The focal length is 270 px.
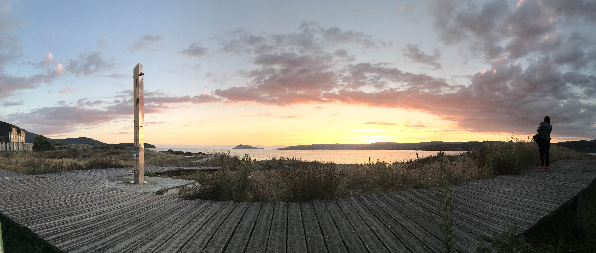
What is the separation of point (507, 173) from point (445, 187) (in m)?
7.01

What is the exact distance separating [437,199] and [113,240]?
441cm

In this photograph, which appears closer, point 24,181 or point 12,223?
point 12,223

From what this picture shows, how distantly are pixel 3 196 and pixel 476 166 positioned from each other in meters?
10.8

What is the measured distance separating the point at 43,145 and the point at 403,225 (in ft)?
149

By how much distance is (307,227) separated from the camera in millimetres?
3172

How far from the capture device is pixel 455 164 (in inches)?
325

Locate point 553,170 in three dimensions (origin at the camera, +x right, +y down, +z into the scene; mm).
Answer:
(7811, 1335, 8375)

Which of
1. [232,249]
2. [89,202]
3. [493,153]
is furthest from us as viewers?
[493,153]

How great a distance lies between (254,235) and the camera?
2939mm

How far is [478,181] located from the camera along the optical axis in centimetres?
599

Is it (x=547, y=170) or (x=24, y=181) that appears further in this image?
(x=547, y=170)

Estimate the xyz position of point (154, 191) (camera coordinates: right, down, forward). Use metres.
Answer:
(-2.91, 1.31, 5.54)

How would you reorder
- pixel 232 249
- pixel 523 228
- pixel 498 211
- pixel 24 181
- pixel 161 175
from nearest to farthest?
pixel 232 249 → pixel 523 228 → pixel 498 211 → pixel 24 181 → pixel 161 175

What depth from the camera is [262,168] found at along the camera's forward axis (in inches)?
519

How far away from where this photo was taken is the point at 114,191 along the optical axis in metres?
5.39

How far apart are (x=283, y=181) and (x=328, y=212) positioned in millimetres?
2161

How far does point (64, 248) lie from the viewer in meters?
2.71

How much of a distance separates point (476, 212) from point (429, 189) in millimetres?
1224

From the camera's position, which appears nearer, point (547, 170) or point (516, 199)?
point (516, 199)

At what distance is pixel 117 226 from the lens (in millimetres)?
3330

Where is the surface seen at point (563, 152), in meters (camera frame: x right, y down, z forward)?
(14.08, 1.37, 14.51)

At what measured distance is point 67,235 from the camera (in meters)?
3.05
